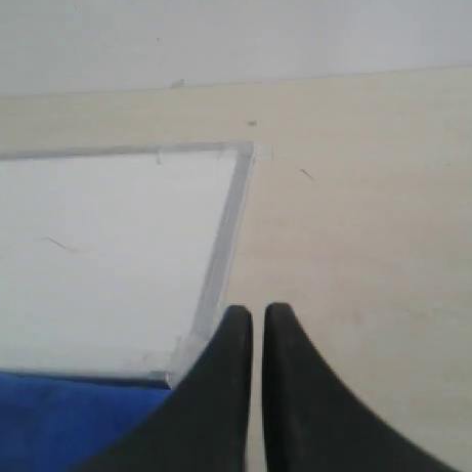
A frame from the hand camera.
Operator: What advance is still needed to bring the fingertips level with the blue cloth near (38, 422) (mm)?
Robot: about 115 mm
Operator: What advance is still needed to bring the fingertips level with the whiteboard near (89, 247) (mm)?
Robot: about 300 mm
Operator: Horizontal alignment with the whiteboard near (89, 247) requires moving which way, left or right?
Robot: left
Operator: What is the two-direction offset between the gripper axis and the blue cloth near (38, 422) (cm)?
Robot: 11.7 cm to the left / 13.2 cm down
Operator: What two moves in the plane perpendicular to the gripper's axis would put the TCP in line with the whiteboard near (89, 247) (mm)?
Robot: 145 mm to the left / 116 mm down
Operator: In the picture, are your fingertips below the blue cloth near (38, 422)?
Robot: no
